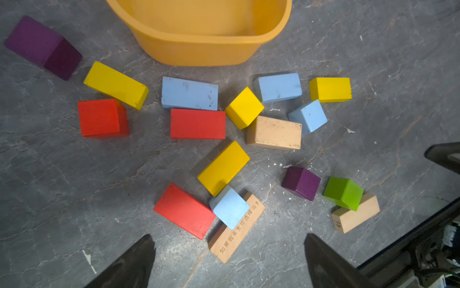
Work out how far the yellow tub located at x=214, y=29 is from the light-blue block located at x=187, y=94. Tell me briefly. Best guess: 9 cm.
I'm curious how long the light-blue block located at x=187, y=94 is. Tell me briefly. Looks like 6 cm.
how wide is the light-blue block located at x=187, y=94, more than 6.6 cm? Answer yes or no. No.
